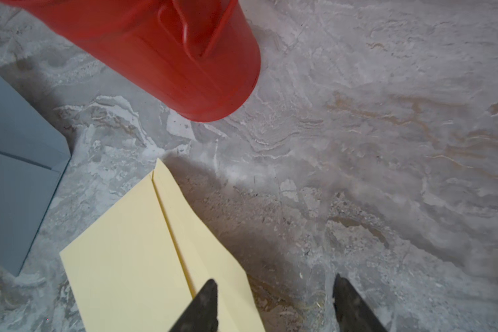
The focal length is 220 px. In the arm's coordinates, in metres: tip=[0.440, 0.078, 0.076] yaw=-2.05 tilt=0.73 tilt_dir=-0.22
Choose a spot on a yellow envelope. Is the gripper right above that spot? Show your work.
Yellow envelope: pixel (135, 262)
Going straight down, the gripper lands at: (301, 266)
Gap right in the picture ≈ -0.137 m
Gap up in the picture ≈ -0.003 m
Picture right, in the arm's axes = (cos(yaw), sin(yaw)) = (cos(-2.05), sin(-2.05)) = (-0.461, -0.887)
Picture up, in the arm's axes = (-sin(yaw), cos(yaw)) = (0.887, -0.461)
Move = gap right × picture right + gap up × picture up = -0.137 × (-0.461, -0.887) + (-0.003) × (0.887, -0.461) = (0.060, 0.123) m
New position = tip + move = (0.440, 0.078) + (0.060, 0.123) = (0.500, 0.201) m
Distance to move = √(0.060² + 0.123²) = 0.137 m
Lined up (within 0.02 m)? 0.137 ≥ 0.02, so no
